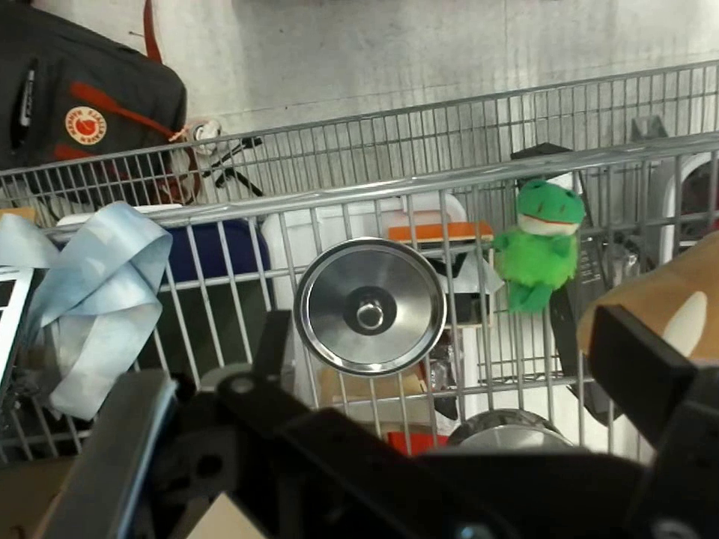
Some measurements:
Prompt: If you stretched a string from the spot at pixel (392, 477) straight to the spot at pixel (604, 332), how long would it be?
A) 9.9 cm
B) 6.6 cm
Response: A

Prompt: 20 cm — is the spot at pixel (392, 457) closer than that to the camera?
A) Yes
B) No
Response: A

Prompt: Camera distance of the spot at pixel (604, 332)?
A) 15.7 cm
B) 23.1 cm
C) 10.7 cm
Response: A

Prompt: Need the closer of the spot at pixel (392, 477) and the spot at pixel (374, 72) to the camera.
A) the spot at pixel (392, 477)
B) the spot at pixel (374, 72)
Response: A

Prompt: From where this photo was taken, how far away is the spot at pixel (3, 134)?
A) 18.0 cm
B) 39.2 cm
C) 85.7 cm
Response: C

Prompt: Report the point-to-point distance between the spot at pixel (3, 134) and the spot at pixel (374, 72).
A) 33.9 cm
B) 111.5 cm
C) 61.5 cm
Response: C

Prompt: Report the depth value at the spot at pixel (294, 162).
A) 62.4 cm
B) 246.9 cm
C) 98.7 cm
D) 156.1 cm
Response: C

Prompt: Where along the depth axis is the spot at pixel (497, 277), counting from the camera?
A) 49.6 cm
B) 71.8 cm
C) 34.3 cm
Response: C

